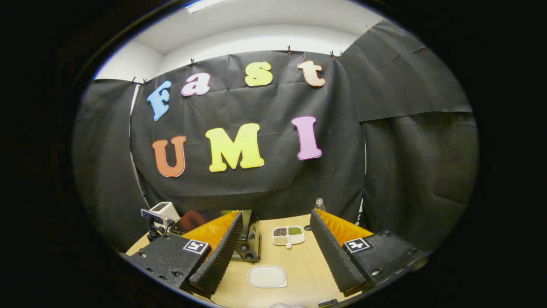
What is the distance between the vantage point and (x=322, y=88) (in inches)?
33.53

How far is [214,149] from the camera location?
2.610ft

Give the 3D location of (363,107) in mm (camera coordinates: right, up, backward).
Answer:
(635, 401, -771)

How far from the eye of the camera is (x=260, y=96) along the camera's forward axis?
82.3cm

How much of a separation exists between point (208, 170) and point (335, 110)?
97.4 cm

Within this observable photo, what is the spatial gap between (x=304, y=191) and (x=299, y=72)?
983mm

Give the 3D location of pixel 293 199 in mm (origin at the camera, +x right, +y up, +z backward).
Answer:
(126, -311, -842)

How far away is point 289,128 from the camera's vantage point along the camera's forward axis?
0.838 m

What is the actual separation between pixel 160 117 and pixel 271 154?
0.913 meters

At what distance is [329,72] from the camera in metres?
0.841

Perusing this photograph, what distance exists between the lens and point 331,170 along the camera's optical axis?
2.848 ft

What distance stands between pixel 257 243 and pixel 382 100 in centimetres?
109.5

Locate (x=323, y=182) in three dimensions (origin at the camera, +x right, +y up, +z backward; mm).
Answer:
(328, -199, -863)

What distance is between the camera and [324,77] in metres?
0.858

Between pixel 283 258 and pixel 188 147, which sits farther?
pixel 188 147

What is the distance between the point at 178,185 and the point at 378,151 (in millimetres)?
1367

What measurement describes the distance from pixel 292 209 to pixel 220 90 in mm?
1045

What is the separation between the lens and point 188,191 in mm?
768

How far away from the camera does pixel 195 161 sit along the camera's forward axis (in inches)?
30.68

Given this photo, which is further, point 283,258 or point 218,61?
point 218,61

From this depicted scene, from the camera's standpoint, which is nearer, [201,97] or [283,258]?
[283,258]
